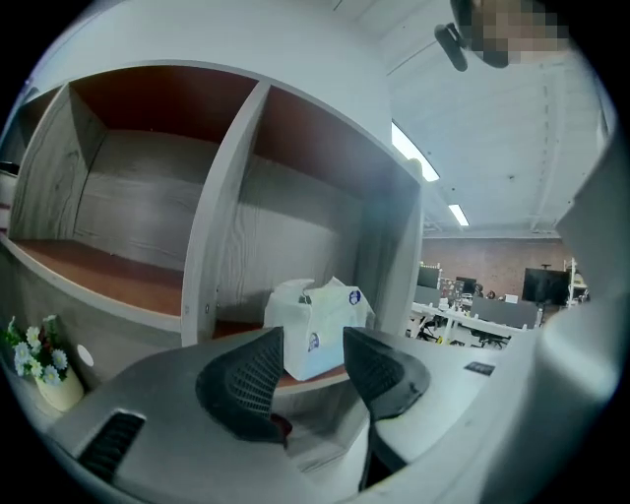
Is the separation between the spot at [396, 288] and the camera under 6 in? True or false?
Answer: False.
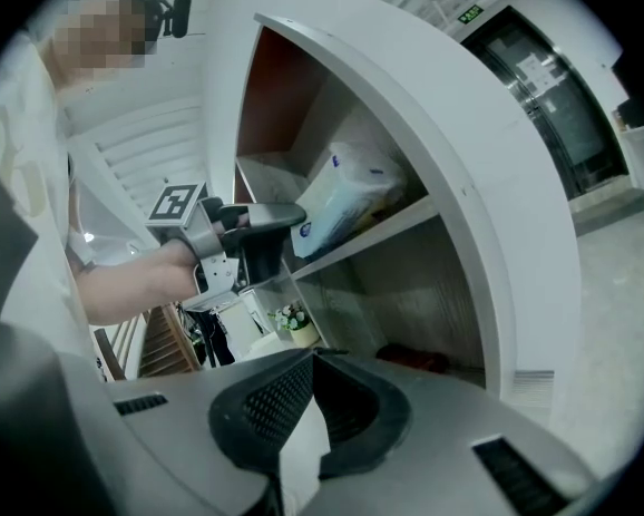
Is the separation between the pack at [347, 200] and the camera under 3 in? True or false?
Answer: False.
